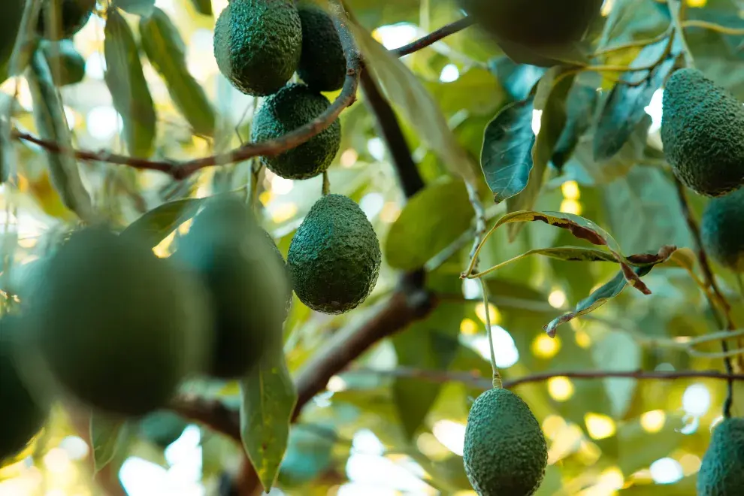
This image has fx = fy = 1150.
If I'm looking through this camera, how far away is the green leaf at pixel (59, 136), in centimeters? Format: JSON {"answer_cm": 85.1}
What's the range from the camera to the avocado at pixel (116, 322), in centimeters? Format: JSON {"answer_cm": 55.5}
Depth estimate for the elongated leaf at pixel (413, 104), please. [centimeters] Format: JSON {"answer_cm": 74.5}
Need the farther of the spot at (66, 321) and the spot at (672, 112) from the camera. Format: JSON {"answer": "spot at (672, 112)"}
